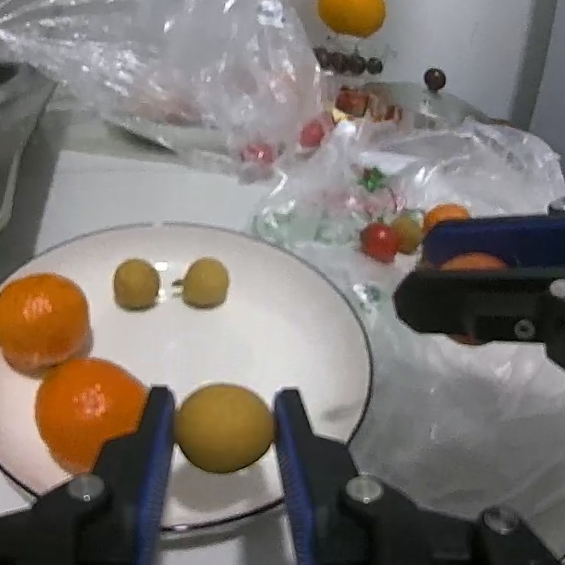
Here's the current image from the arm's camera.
Which side of the photo is the printed plastic bag near x=196, y=57 on, left or right?
A) right
B) left

B)

If you faced the camera, which of your ears, right or left, would be farther from the printed plastic bag near x=196, y=57?
A) right
B) left

B)

